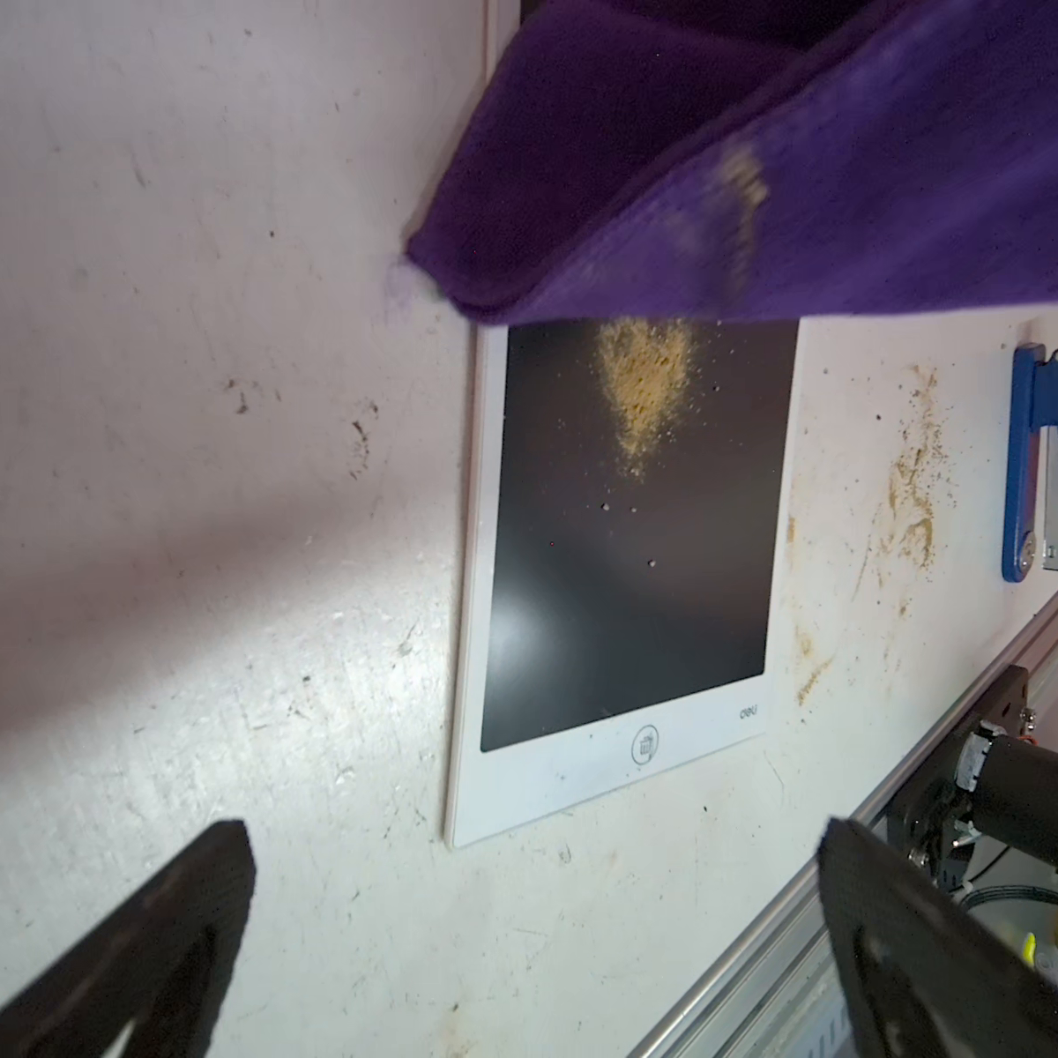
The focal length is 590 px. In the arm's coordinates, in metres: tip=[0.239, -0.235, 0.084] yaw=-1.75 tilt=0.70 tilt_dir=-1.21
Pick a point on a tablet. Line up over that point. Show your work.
Tablet: pixel (634, 431)
Spot straight below the gripper: (364, 701)
Error right in the image ~ 0.092 m
Error up in the image ~ 0.064 m
Image right, in the arm's axes = (cos(yaw), sin(yaw)) = (cos(-1.75), sin(-1.75)) = (-0.178, -0.984)
Image up, in the arm's axes = (-sin(yaw), cos(yaw)) = (0.984, -0.178)
Move = error right * image right + error up * image up = 0.092 * (-0.178, -0.984) + 0.064 * (0.984, -0.178) = (0.047, -0.102) m
Goal = tip + move = (0.239, -0.235) + (0.047, -0.102) = (0.286, -0.337) m
Length of the move = sqrt(0.047**2 + (-0.102)**2) = 0.112 m
Lined up before the move (within 0.02 m)? 0.112 >= 0.02, so no
